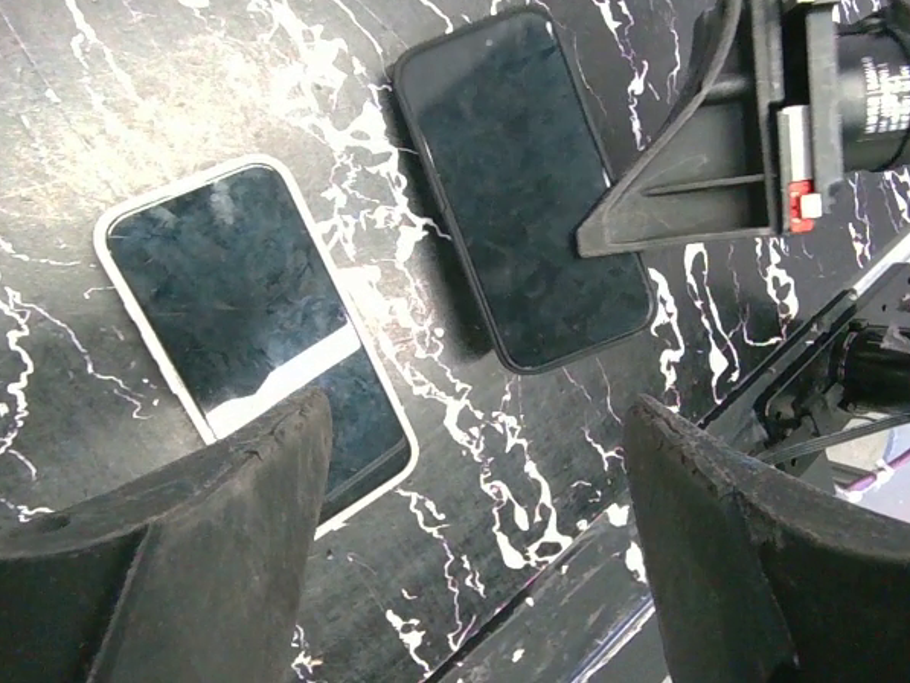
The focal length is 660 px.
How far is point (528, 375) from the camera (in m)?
0.340
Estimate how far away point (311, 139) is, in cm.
27.4
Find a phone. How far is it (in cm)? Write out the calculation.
Pixel: (485, 83)
Edge pixels: (462, 27), (592, 352)
Size in the image = √((592 - 462)² + (352 - 27)²) = 350 px
Physical size ≈ 16.0 cm
Distance = focal length · physical size / size in the image = 660 · 16.0 / 350 = 30.2 cm
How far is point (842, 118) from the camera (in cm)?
25.7
